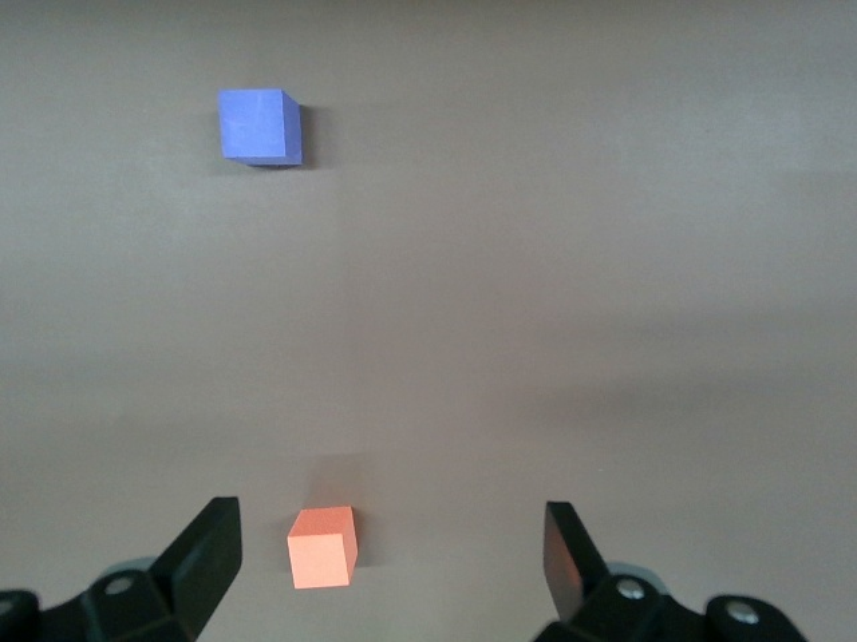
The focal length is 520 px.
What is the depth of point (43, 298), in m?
0.568
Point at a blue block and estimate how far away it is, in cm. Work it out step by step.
Pixel: (260, 119)
Edge pixels: (221, 127), (300, 127)
Apparent span = 300 - 221 = 79 px
True span: about 7.4 cm
Distance from the camera = focal length * true span / apparent span = 520 * 7.4 / 79 = 48.7 cm
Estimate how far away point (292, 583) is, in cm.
63.2
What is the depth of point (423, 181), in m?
0.543
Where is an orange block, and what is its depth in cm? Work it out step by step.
Pixel: (323, 538)
Edge pixels: (319, 509), (325, 586)
Apparent span = sqrt((325 - 319)^2 + (586 - 509)^2) = 77 px
True span: about 8.3 cm
Distance from the camera = focal length * true span / apparent span = 520 * 8.3 / 77 = 56.1 cm
